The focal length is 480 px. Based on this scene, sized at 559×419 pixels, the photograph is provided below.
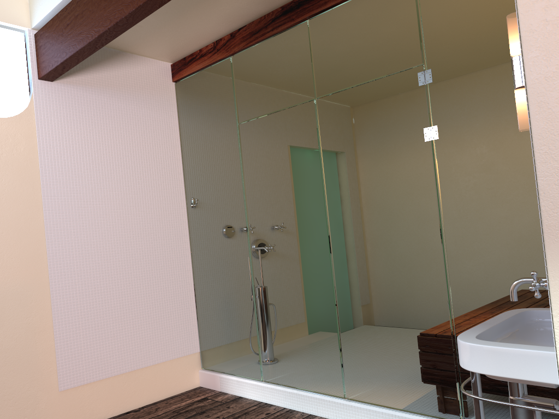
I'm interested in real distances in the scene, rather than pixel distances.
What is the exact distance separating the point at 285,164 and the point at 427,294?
1.18 metres

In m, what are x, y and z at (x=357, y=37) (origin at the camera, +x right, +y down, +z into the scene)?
(0.43, -1.05, 2.65)

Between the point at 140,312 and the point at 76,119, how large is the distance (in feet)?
4.52

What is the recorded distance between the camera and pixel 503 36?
214cm

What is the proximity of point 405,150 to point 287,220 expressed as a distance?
0.89 metres

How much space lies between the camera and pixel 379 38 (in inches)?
101

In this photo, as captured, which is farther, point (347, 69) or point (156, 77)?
point (156, 77)

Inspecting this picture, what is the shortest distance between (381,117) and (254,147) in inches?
37.8

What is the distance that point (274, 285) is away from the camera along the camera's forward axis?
3145 millimetres

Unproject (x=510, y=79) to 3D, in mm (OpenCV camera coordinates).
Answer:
(1009, -654, 2116)

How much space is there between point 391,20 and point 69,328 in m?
2.61

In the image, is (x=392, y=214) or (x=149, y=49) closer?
(x=392, y=214)

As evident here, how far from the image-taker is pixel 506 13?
213cm

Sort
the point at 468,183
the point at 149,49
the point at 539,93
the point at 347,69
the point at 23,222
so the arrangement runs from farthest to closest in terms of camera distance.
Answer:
the point at 149,49 → the point at 23,222 → the point at 347,69 → the point at 468,183 → the point at 539,93

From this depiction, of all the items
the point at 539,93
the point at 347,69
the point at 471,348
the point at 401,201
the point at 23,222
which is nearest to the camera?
the point at 539,93

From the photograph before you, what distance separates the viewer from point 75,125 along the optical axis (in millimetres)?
3177

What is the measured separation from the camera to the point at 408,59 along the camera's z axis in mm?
2447

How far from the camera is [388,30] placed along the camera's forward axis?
252 centimetres

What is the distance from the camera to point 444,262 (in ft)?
7.71

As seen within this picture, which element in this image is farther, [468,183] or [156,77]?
[156,77]

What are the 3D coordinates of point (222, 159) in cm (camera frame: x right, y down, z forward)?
(-40, -49, 343)

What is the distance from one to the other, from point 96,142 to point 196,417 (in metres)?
1.94

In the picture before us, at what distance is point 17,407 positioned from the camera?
2808 millimetres
